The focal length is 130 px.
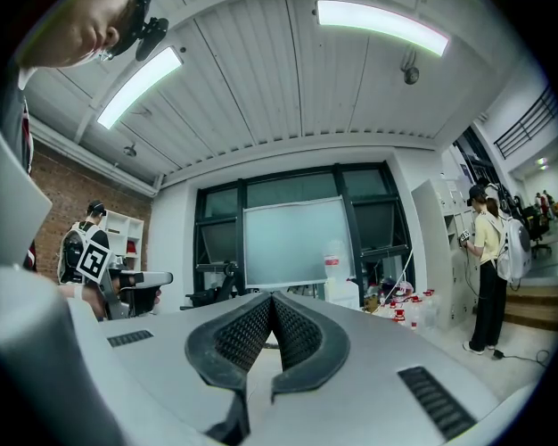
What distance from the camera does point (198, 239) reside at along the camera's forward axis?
86.17 inches

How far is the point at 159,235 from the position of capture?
1996 millimetres

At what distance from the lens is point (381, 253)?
1675 millimetres

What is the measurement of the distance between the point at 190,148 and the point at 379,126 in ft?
9.79

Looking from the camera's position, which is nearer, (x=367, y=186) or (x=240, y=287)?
(x=240, y=287)

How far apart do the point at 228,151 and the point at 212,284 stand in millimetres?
2351

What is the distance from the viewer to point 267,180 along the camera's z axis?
2.31 m

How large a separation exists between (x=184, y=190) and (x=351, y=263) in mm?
3027

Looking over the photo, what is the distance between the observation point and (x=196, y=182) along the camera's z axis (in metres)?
2.18

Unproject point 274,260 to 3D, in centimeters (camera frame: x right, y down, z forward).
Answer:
(-5.9, 56.6, 196.9)

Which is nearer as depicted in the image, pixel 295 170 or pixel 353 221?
pixel 353 221

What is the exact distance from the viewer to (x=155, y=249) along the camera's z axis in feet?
6.36

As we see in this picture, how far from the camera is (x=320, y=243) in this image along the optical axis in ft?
6.35

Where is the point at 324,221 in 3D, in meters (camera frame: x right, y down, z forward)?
(0.695, -0.021, 1.993)

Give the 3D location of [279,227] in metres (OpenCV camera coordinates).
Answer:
(0.006, 0.076, 2.072)

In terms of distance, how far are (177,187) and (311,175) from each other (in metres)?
2.52

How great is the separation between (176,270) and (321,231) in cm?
238.2

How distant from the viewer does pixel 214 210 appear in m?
2.44

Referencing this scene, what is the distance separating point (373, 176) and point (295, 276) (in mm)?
2205

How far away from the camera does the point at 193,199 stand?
7.475ft
